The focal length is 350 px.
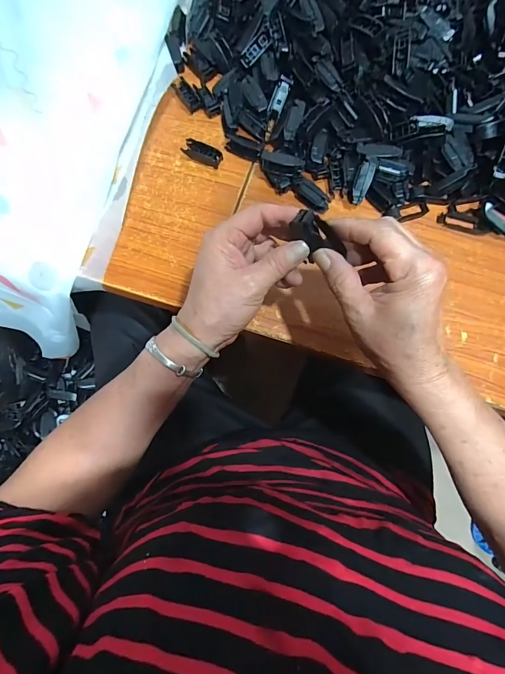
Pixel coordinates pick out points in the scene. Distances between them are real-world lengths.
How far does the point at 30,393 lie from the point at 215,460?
0.44 metres

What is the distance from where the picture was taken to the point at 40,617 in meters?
0.19

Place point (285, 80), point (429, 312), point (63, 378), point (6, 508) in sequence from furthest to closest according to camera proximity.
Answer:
1. point (63, 378)
2. point (285, 80)
3. point (6, 508)
4. point (429, 312)

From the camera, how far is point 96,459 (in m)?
0.28

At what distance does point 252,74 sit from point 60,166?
249mm

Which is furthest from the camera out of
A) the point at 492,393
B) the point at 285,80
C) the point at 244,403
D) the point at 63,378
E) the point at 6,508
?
the point at 244,403

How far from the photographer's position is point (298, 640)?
0.590 ft

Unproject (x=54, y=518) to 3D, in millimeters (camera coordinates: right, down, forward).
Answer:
(-150, 138, 266)

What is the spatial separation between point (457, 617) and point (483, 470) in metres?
0.10

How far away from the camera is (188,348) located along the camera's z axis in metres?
0.28

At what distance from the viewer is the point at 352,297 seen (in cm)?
26.0

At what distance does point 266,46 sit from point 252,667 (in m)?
0.55

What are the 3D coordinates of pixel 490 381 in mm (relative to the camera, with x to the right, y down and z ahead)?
(246, 46, 364)

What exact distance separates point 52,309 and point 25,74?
0.24 metres

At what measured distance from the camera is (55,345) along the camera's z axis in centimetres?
48.6

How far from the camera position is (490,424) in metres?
0.26

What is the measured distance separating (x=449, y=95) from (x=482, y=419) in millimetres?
375

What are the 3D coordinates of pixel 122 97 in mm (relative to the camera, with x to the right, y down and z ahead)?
(-166, -306, 449)

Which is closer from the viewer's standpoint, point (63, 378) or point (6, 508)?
point (6, 508)

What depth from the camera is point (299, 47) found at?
40.4cm

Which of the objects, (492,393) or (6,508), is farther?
(492,393)

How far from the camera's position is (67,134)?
41.3 cm
